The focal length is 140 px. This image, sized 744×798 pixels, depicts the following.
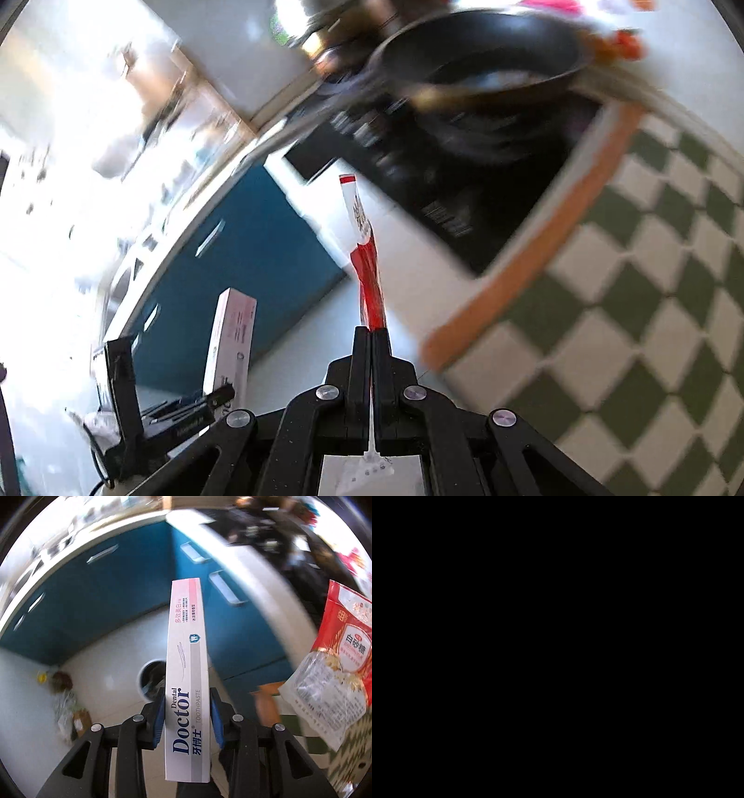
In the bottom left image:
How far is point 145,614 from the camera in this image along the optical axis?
3.492 ft

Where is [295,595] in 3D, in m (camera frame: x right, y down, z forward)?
(0.285, -0.155, 0.278)

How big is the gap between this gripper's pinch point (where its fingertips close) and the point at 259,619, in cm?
26.1

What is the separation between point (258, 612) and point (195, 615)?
0.223 meters

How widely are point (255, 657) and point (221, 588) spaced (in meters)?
0.221

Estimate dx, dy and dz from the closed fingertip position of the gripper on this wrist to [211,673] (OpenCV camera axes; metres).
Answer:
(0.158, 0.089, 0.793)

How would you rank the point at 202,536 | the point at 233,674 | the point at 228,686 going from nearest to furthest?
the point at 202,536 → the point at 233,674 → the point at 228,686

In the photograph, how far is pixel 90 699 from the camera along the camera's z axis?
85.8 cm

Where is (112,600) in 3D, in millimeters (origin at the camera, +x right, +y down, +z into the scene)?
(-446, -317, 722)

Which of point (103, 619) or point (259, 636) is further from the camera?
point (103, 619)

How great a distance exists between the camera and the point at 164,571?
72.5 cm

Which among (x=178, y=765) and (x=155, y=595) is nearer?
(x=178, y=765)

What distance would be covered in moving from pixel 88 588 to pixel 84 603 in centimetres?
10.4

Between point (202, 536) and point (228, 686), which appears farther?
point (228, 686)

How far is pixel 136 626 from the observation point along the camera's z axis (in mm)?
1037

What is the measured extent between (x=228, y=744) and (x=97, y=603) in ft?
2.885

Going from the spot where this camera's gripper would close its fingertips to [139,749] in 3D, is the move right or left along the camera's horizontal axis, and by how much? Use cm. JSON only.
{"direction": "left", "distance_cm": 2.4}

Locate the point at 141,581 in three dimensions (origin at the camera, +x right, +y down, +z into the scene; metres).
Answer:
(-0.262, -0.415, 0.709)

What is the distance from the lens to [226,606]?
1.353ft

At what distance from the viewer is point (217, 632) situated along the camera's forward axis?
579 mm

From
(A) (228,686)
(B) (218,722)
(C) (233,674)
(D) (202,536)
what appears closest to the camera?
(B) (218,722)

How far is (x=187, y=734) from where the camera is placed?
9.3 cm

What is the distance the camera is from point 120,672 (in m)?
0.934

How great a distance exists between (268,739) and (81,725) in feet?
3.490

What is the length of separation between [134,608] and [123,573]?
33.5 cm

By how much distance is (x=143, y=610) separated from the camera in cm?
98.0

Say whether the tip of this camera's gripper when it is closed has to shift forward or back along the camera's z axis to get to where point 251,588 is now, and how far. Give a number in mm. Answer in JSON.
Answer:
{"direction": "forward", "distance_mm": 140}
